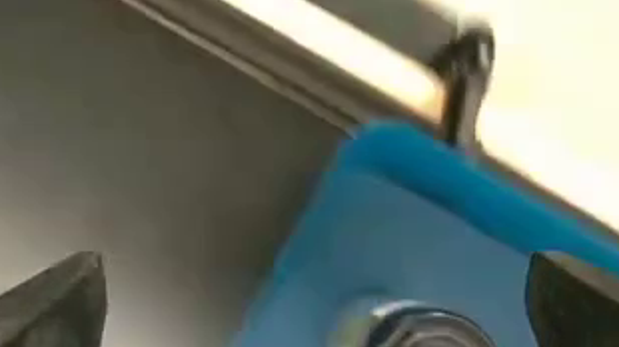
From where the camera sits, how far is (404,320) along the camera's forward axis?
0.223 m

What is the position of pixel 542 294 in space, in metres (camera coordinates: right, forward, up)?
(0.037, 0.106, -0.019)

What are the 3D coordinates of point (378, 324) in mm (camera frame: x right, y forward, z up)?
(25, 241, -55)

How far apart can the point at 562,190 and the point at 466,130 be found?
2.46 inches

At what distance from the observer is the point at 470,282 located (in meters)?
0.327

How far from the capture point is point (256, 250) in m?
0.319

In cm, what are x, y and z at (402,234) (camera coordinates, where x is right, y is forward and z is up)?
(4.5, 32.7, -3.0)

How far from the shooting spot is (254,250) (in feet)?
1.046

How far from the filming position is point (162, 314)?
0.310 metres

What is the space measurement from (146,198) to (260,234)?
0.059 meters

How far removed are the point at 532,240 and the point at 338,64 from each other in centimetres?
12.4

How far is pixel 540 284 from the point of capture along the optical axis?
4.16 inches

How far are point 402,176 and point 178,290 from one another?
122 mm

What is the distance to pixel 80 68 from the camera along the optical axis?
321 millimetres

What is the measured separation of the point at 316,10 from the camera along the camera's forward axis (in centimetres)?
34.1

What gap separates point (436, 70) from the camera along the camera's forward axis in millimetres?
337

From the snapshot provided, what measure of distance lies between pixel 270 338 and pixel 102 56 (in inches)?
6.41

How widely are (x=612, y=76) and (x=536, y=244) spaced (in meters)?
0.112
